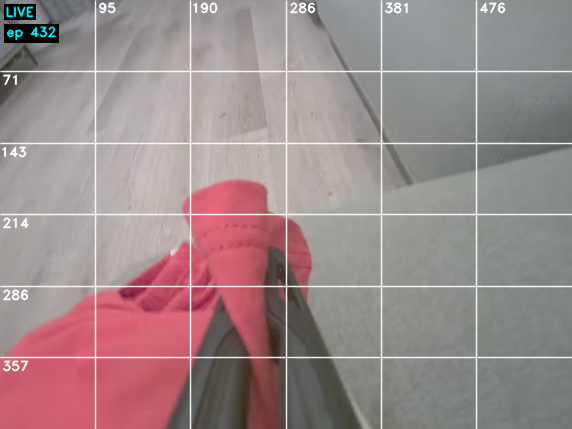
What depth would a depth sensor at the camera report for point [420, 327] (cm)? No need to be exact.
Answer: 20 cm
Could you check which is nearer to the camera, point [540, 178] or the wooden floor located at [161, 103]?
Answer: point [540, 178]
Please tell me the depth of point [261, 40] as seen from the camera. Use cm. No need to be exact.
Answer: 150 cm
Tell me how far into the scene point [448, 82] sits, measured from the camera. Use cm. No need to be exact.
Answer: 46 cm
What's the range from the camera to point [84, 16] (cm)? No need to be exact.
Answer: 284 cm
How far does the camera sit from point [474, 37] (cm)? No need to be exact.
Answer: 46 cm
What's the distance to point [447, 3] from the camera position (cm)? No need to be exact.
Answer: 53 cm
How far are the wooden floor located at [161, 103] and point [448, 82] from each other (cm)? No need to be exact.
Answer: 112 cm
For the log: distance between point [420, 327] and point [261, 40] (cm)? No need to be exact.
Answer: 155 cm
